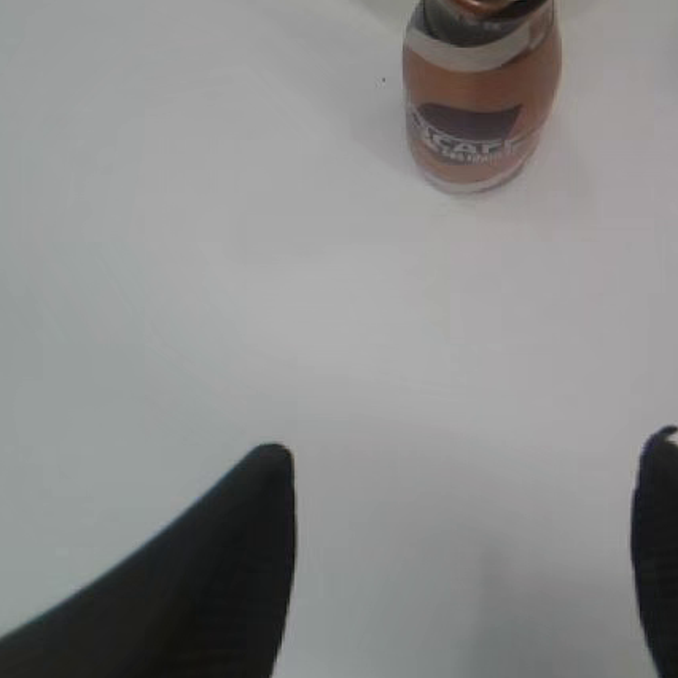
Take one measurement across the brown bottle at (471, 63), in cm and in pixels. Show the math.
Actual size ≈ 5.3 cm
Edge pixels: (403, 63), (560, 65)
Size in the image = √((560 - 403)² + (65 - 63)²) = 157 px
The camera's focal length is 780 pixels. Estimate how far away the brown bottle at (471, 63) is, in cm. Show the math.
Distance = focal length × actual size / size in the image = 780 × 5.3 / 157 = 26.3 cm
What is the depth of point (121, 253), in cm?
33.9
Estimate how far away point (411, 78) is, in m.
0.271
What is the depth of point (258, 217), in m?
0.343
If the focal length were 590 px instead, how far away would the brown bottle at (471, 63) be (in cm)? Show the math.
Distance = focal length × actual size / size in the image = 590 × 5.3 / 157 = 19.9 cm
